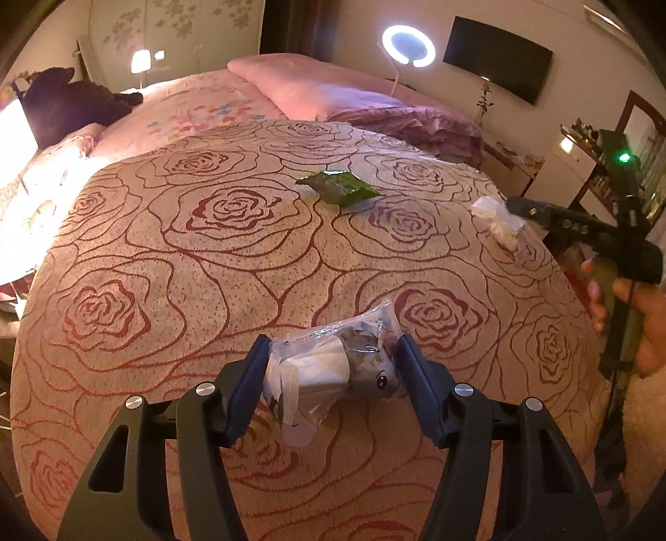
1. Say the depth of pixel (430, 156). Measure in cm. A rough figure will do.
I'd say 38cm.
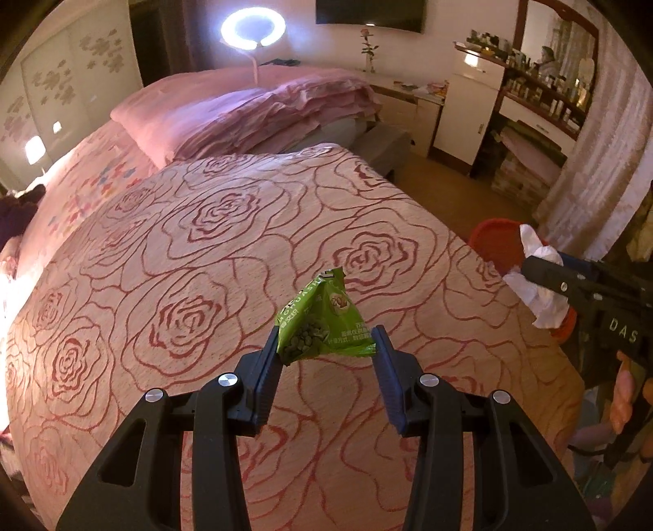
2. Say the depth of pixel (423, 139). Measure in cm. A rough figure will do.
I'd say 133cm.
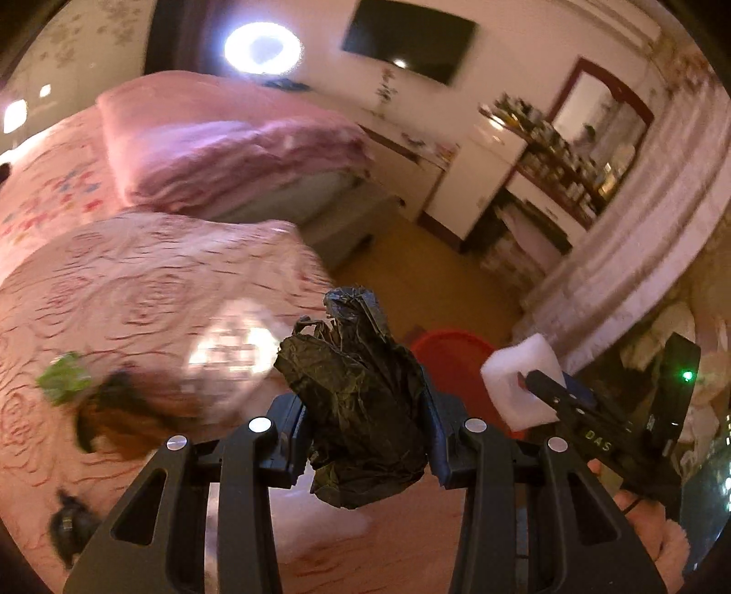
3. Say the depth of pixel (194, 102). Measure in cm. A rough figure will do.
I'd say 64cm.
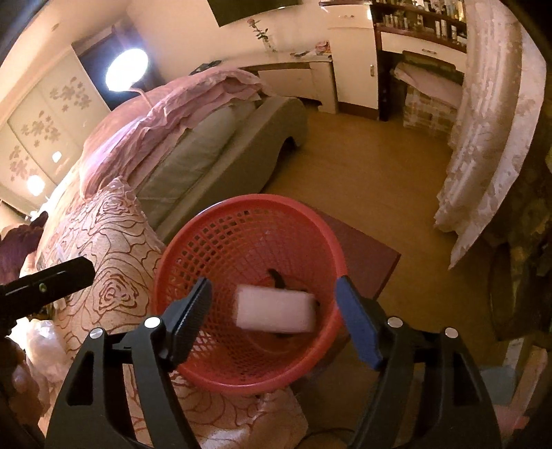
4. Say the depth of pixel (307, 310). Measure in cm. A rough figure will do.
I'd say 22cm.
